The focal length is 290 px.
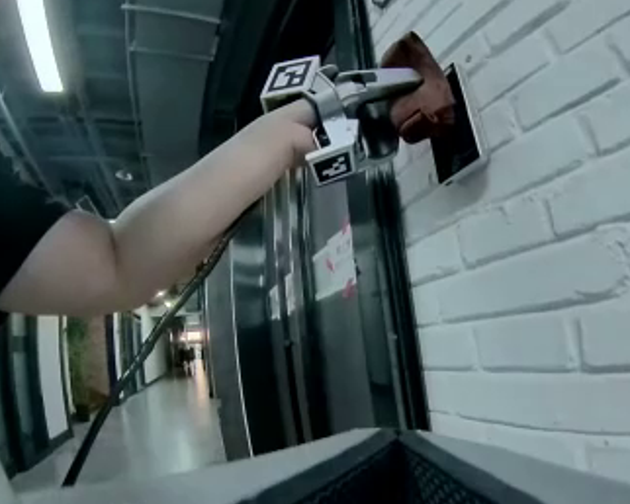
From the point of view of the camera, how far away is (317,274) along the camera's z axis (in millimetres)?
1311

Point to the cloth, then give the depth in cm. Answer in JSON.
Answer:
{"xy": [425, 98], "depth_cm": 32.0}

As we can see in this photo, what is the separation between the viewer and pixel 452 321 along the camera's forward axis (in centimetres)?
34.5

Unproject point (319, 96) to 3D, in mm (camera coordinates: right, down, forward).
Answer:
(-1, -179, 329)

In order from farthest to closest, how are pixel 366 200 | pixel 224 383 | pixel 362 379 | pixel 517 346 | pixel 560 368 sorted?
1. pixel 224 383
2. pixel 362 379
3. pixel 366 200
4. pixel 517 346
5. pixel 560 368

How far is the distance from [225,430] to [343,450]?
2.55m

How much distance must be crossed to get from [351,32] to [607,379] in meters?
0.77

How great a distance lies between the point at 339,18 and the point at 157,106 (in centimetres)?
229.3

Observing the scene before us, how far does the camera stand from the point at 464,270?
13.08 inches

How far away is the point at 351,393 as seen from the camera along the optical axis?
0.99 metres

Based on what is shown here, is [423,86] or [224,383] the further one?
[224,383]

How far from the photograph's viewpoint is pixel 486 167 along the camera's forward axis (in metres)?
0.31

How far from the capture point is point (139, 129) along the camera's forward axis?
2651 millimetres

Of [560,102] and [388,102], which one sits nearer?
[560,102]

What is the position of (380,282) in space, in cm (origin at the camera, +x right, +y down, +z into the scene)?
(9.7, 4.6, 43.6)

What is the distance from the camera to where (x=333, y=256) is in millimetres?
1155

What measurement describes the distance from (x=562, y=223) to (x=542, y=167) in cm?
6.5

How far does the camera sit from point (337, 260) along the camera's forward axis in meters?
1.12
